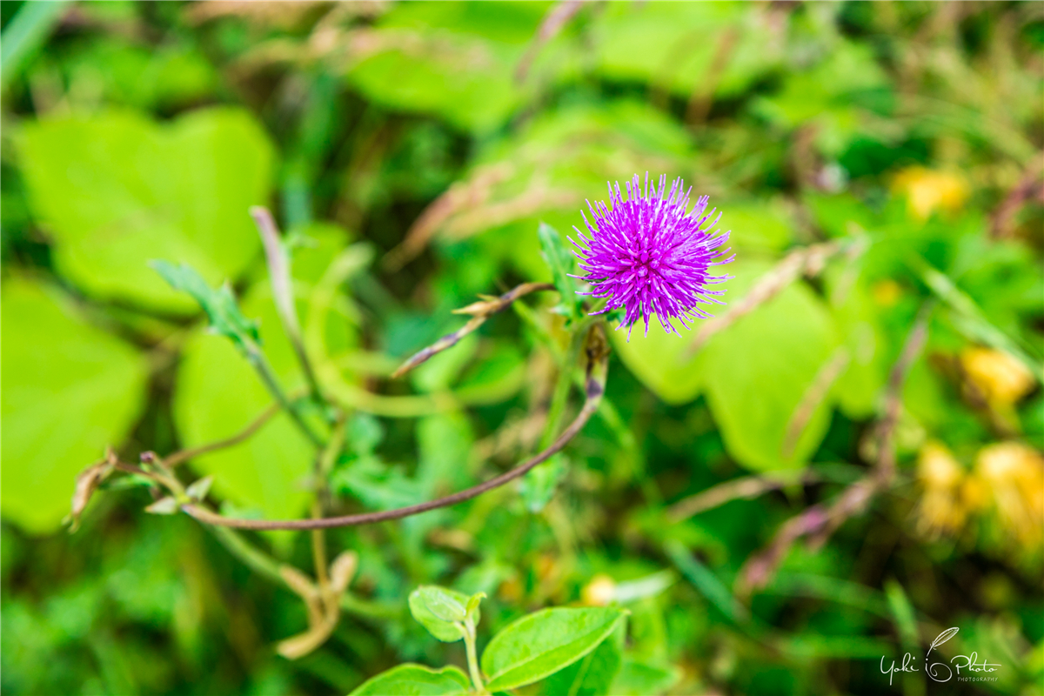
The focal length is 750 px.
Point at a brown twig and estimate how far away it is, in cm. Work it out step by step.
Position in the image: (370, 518)
Edge pixels: (200, 521), (601, 396)
Size in the image = √((601 − 200)² + (521 − 396)²) = 420 px
Actual size ≈ 9.3 cm
Distance from the camera = focal length × actual size / size in the image = 750 × 9.3 / 420 = 16.6 cm
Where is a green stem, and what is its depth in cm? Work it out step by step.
Position in the image: (276, 577)
Edge pixels: (207, 525), (397, 617)
Size in the image = √((397 − 207)² + (617 − 525)²) = 211 px
Actual size ≈ 5.6 cm
Distance from the camera = focal length × actual size / size in the image = 750 × 5.6 / 211 = 19.9 cm
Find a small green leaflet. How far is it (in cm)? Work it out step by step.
Position in the image: (212, 303)
Edge pixels: (150, 261), (259, 343)
Size in the image = √((259 − 150)² + (343 − 261)²) = 136 px
Actual size ≈ 3.5 cm
Distance from the camera = focal length × actual size / size in the image = 750 × 3.5 / 136 = 19.3 cm
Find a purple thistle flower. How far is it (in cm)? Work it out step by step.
Position in the image: (652, 254)
Edge pixels: (600, 202), (709, 317)
Size in the image = √((709 − 600)² + (317 − 202)²) = 158 px
Actual size ≈ 3.1 cm
Distance from the camera = focal length × actual size / size in the image = 750 × 3.1 / 158 = 14.7 cm
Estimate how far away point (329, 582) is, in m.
0.21
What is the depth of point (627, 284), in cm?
14.5
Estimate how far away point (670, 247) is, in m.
0.15
